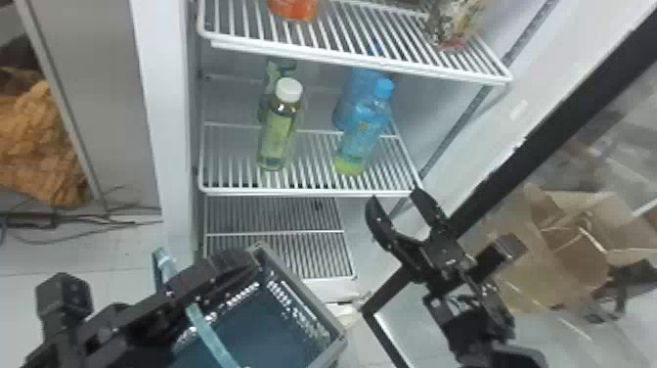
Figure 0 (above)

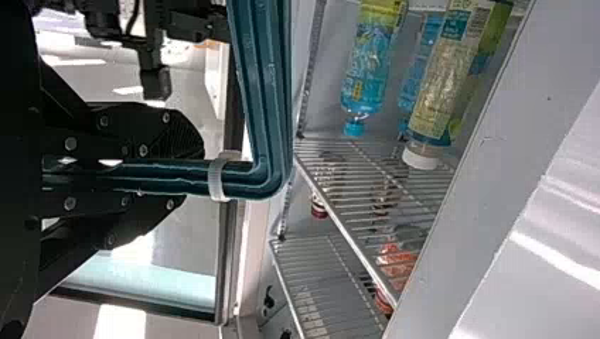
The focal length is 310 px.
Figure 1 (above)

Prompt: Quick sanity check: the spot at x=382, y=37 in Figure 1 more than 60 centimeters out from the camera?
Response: No.

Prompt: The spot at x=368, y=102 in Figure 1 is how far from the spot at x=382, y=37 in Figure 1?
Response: 8.2 centimeters.

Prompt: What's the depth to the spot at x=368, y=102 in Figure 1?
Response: 41.1 centimeters.

